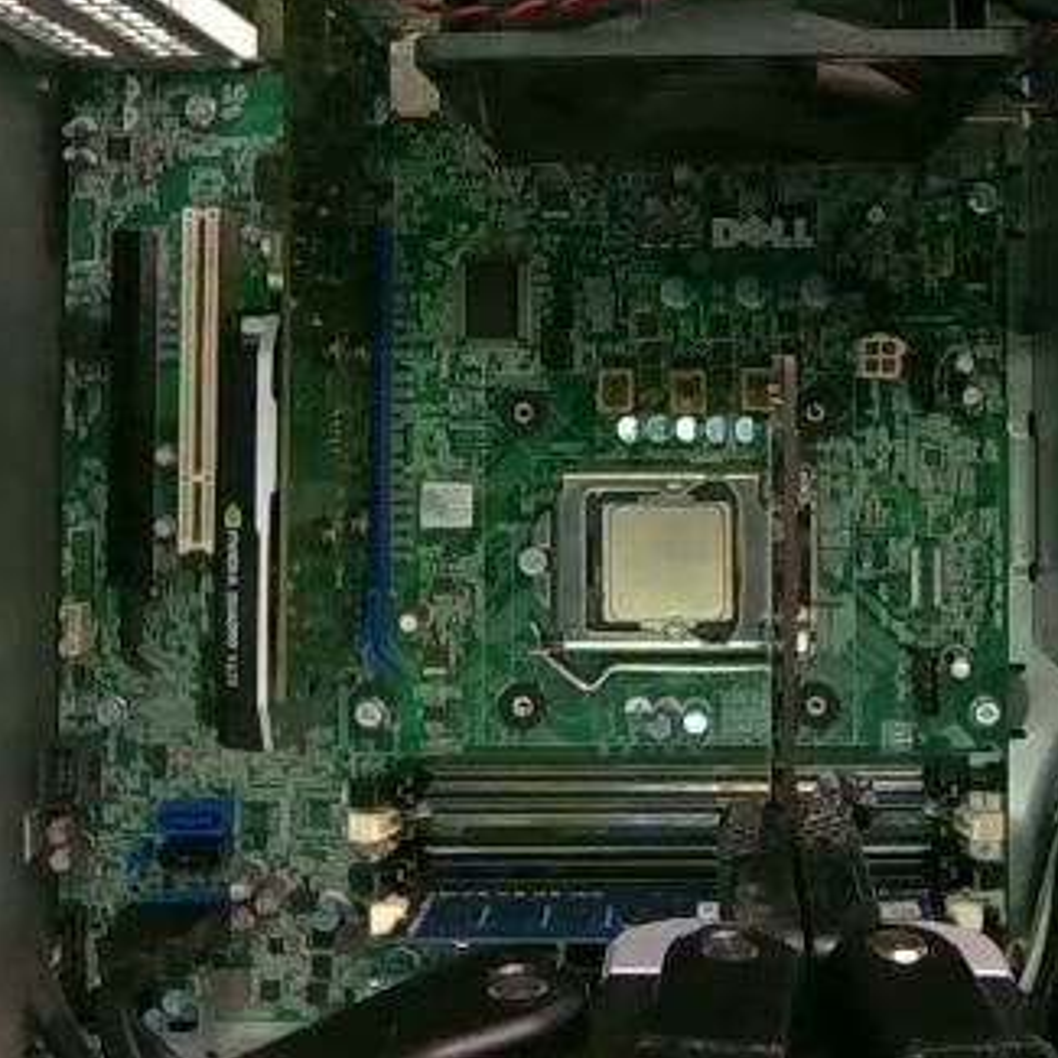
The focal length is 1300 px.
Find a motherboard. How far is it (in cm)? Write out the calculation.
Location: (421, 610)
Opposite edges: (62, 502), (1002, 536)
Size in the image = √((1002 − 62)² + (536 − 502)²) = 941 px
Real size ≈ 24.2 cm
Depth = focal length × real size / size in the image = 1300 × 24.2 / 941 = 33.4 cm
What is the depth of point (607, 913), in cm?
31.0
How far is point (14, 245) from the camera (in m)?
0.313
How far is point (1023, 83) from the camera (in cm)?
31.9
